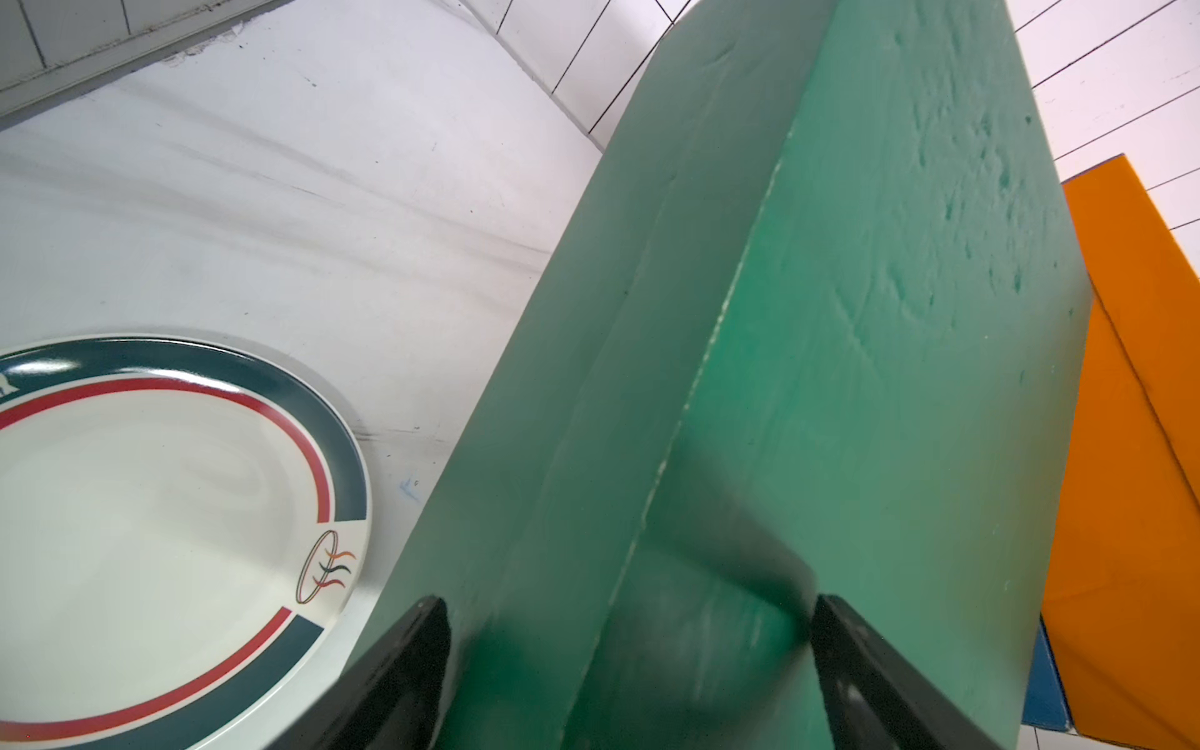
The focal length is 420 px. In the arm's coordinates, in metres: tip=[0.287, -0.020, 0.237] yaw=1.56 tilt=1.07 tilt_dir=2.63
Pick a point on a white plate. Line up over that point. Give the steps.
White plate: pixel (162, 487)
Where the gripper would land: (614, 613)
Error right in the picture ≈ -0.100 m
Error up in the picture ≈ 0.044 m
Picture right, in the arm's axes = (cos(yaw), sin(yaw)) = (cos(1.56), sin(1.56)) = (0.011, 1.000)
Picture up, in the arm's axes = (-sin(yaw), cos(yaw)) = (-1.000, 0.011)
Move = error right × picture right + error up × picture up = -0.100 × (0.011, 1.000) + 0.044 × (-1.000, 0.011) = (-0.045, -0.100) m
New position = tip + move = (0.287, -0.020) + (-0.045, -0.100) = (0.242, -0.120) m
Distance to move = √((-0.045)² + (-0.100)²) = 0.110 m
Lined up already (within 0.02 m)? 0.110 ≥ 0.02, so no
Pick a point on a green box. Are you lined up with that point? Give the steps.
Green box: pixel (844, 324)
Where the gripper would land: (614, 613)
Error right in the picture ≈ 0.023 m
Error up in the picture ≈ 0.056 m
Picture right, in the arm's axes = (cos(yaw), sin(yaw)) = (cos(1.56), sin(1.56)) = (0.011, 1.000)
Picture up, in the arm's axes = (-sin(yaw), cos(yaw)) = (-1.000, 0.011)
Move = error right × picture right + error up × picture up = 0.023 × (0.011, 1.000) + 0.056 × (-1.000, 0.011) = (-0.056, 0.024) m
New position = tip + move = (0.287, -0.020) + (-0.056, 0.024) = (0.231, 0.004) m
Distance to move = √((-0.056)² + 0.024²) = 0.061 m
Lined up (within 0.02 m)? 0.061 ≥ 0.02, so no
